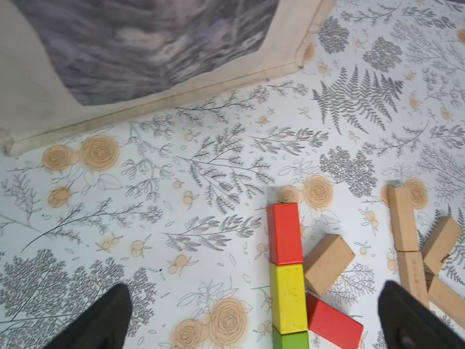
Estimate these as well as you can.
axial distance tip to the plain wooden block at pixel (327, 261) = 0.135 m
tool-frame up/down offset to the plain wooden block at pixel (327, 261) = Down 0.139 m
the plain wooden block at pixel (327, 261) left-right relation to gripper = Right
